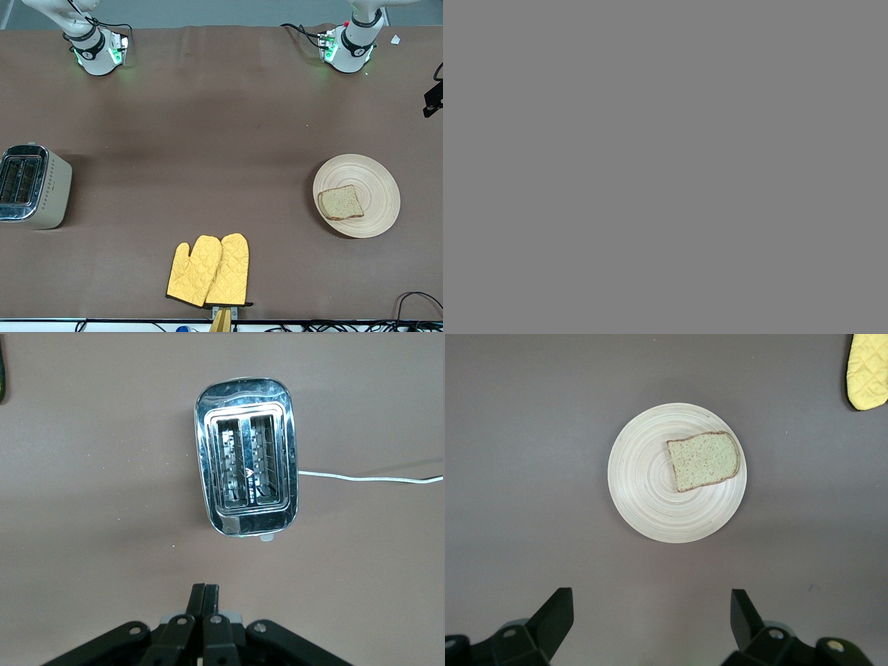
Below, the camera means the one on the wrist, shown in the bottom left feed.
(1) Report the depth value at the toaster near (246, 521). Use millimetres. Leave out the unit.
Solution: 439
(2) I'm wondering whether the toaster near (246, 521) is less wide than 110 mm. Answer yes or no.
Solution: No.
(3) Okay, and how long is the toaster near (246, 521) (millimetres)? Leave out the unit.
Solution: 247
